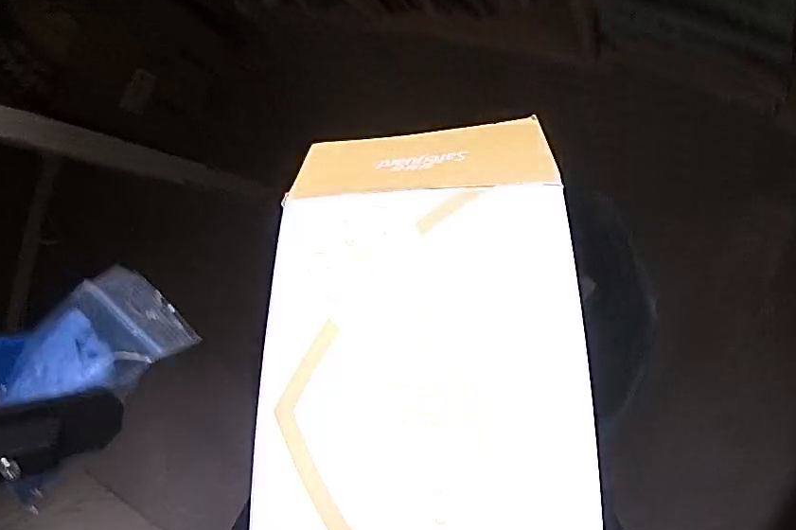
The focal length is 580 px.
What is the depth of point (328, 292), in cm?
10.5
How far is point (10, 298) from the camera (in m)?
0.894
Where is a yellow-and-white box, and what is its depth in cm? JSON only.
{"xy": [425, 493], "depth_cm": 8.9}
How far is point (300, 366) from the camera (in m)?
0.099
